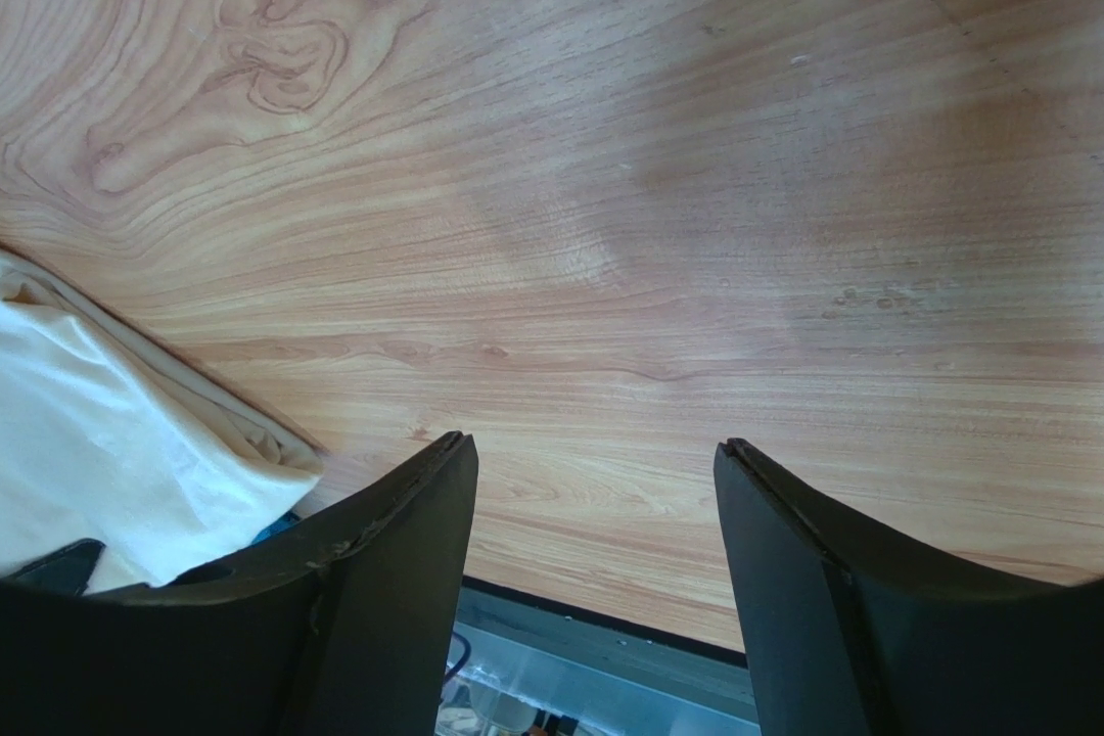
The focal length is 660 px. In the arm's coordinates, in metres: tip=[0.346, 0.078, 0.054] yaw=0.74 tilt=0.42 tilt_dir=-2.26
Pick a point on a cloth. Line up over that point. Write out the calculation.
Cloth: pixel (111, 451)
Where the gripper would land: (657, 318)
Offset right in the picture ≈ -0.334 m
Offset up in the picture ≈ -0.229 m
Picture right, in the arm's axes = (cos(yaw), sin(yaw)) = (cos(0.74), sin(0.74)) = (0.738, 0.674)
Picture up, in the arm's axes = (-sin(yaw), cos(yaw)) = (-0.674, 0.738)
Move = offset right × picture right + offset up × picture up = -0.334 × (0.738, 0.674) + (-0.229) × (-0.674, 0.738) = (-0.092, -0.394) m
Goal = tip + move = (0.346, 0.078) + (-0.092, -0.394) = (0.254, -0.316) m
Length of the move = √((-0.092)² + (-0.394)²) = 0.405 m
Lined up before the move (within 0.02 m)? 0.405 ≥ 0.02, so no
